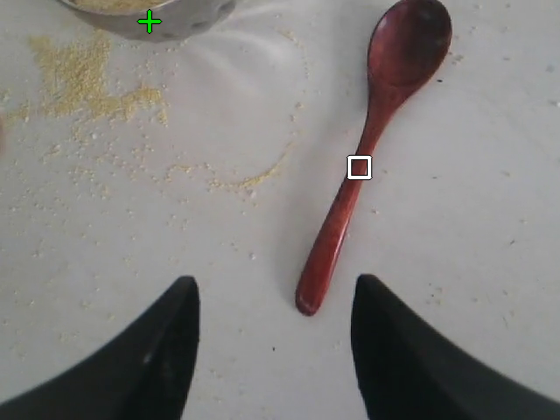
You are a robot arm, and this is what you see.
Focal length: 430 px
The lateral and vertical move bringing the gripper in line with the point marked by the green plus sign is 0.062 m left and 0.076 m up.
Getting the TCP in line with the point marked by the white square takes 0.046 m right and 0.002 m up.
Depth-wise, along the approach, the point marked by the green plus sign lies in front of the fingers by 0.133 m.
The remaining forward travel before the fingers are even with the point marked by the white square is 0.125 m.
